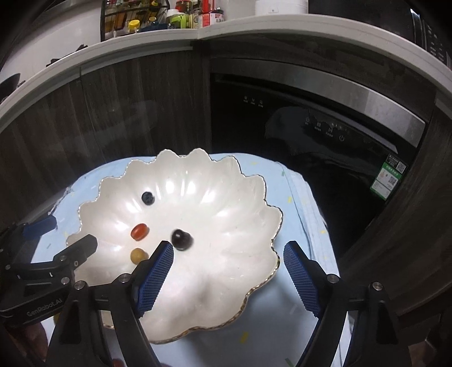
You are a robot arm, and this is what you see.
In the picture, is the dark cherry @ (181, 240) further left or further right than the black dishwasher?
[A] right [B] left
B
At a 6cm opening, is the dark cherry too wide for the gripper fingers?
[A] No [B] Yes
A
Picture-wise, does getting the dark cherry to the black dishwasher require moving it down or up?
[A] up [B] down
A
